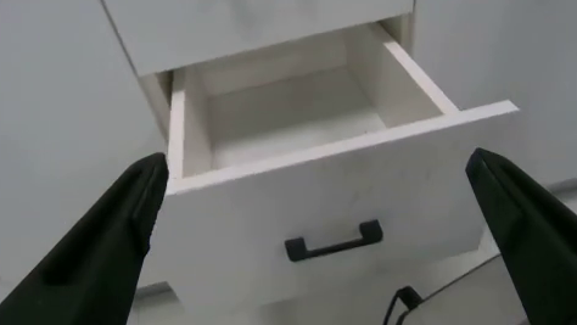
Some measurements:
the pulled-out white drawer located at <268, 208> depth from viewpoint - 367mm
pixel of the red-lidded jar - can't see any red-lidded jar
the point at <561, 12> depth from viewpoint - 569mm
